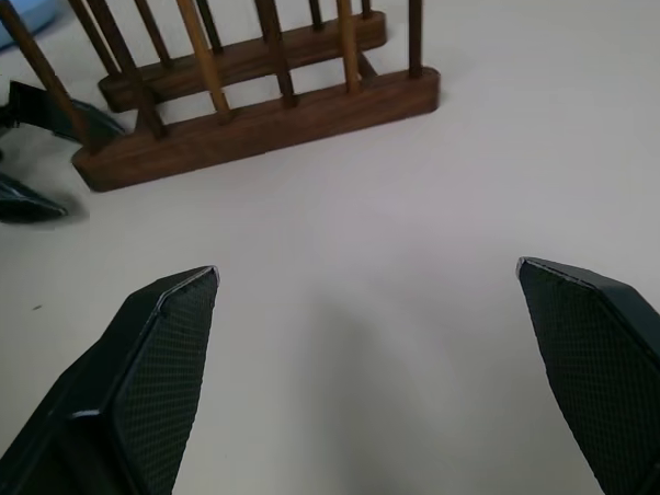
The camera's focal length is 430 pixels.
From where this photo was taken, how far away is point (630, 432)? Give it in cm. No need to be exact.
Estimated at 6 centimeters.
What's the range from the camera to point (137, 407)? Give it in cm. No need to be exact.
The depth is 6 centimeters.
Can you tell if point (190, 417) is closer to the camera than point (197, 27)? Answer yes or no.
Yes
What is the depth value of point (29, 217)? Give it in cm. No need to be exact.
Somewhere near 24 centimeters.
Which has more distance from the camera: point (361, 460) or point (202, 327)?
Point (361, 460) is the more distant one.
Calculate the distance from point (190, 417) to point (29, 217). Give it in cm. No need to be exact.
About 22 centimeters.
